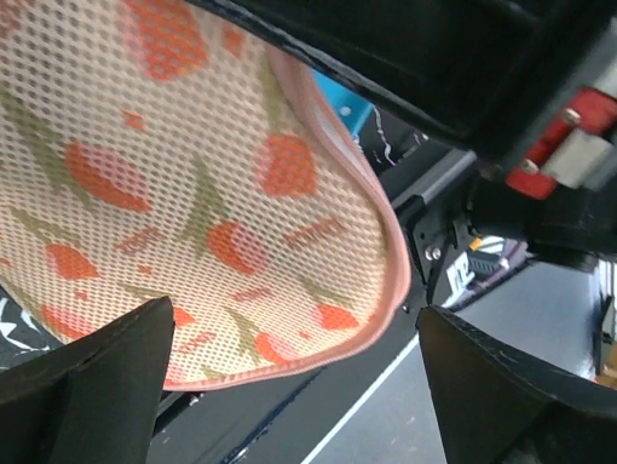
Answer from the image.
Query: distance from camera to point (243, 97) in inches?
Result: 4.9 inches
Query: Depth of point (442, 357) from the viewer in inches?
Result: 4.7 inches
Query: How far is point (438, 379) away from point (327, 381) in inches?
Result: 10.5 inches
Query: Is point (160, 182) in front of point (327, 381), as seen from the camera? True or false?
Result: True
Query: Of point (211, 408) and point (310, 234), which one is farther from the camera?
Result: Point (211, 408)
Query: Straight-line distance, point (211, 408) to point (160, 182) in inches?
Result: 8.0 inches
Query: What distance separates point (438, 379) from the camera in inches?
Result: 4.7 inches
